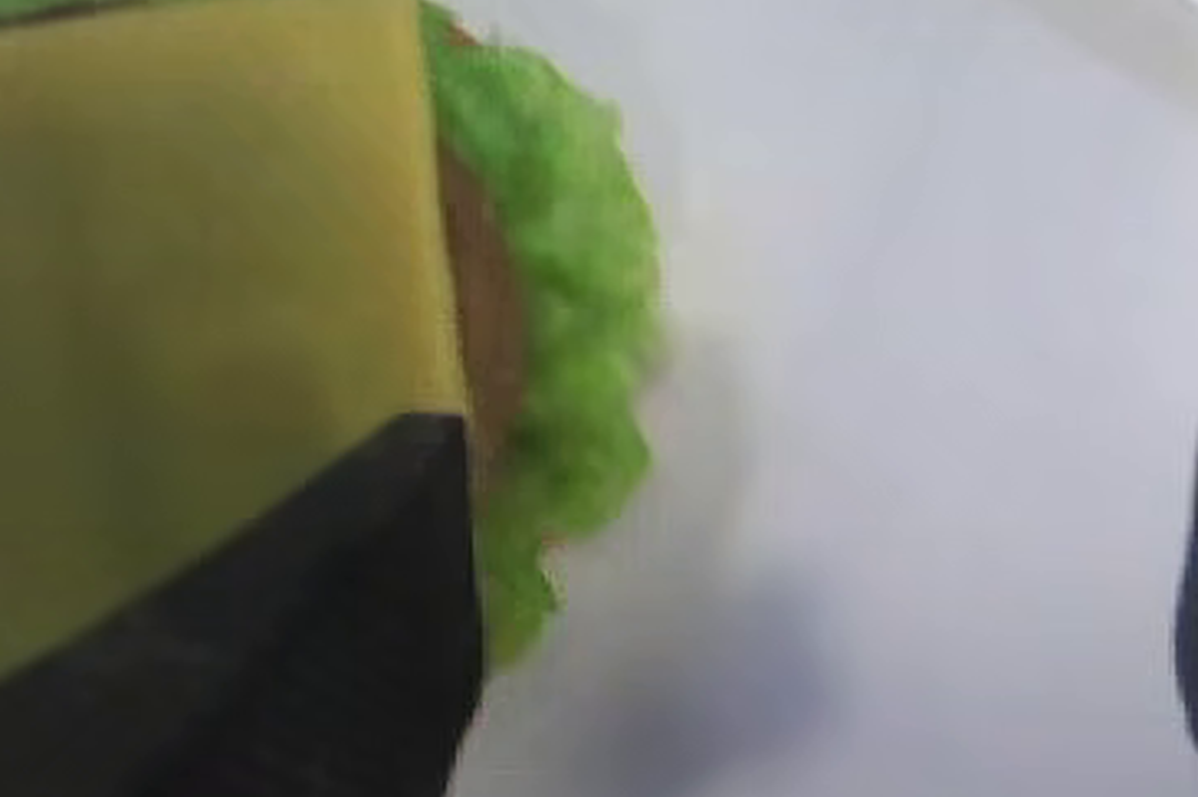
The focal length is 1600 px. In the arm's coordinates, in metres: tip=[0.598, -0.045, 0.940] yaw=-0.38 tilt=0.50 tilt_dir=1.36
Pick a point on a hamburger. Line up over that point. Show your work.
Hamburger: pixel (549, 231)
Going straight down, the gripper lands at: (893, 467)
Error right in the image ≈ -0.044 m
Error up in the image ≈ 0.031 m
Image right, in the arm's axes = (cos(yaw), sin(yaw)) = (cos(-0.38), sin(-0.38)) = (0.929, -0.371)
Image up, in the arm's axes = (-sin(yaw), cos(yaw)) = (0.371, 0.929)
Move = error right · image right + error up · image up = -0.044 · (0.929, -0.371) + 0.031 · (0.371, 0.929) = (-0.029, 0.045) m
New position = tip + move = (0.598, -0.045) + (-0.029, 0.045) = (0.569, 0.000) m
Length of the move = √((-0.029)² + 0.045²) = 0.054 m
Lined up to begin with (within 0.02 m)? 0.054 ≥ 0.02, so no
